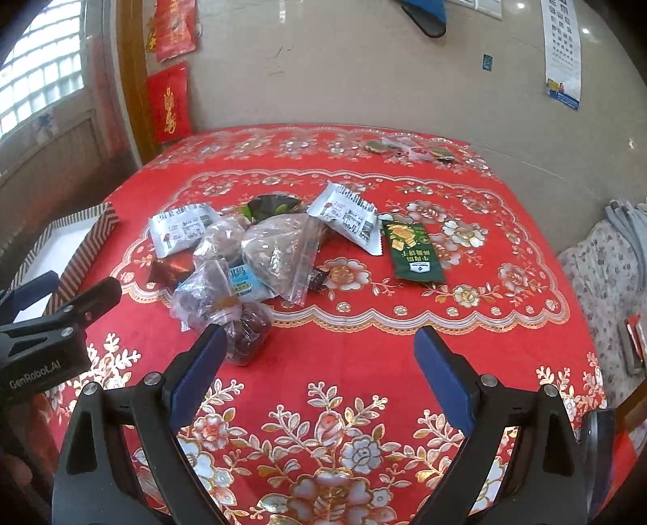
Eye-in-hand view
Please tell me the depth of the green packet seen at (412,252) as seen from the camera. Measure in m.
Around 0.238 m.
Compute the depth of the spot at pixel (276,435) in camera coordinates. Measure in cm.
Close to 13.5 cm.
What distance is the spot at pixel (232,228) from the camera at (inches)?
Maybe 8.6 in.
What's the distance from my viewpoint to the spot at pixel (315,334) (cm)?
Its depth is about 19.1 cm.
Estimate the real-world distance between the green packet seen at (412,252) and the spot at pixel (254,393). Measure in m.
Somewhere around 0.192 m.
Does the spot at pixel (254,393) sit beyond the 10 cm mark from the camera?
Yep.
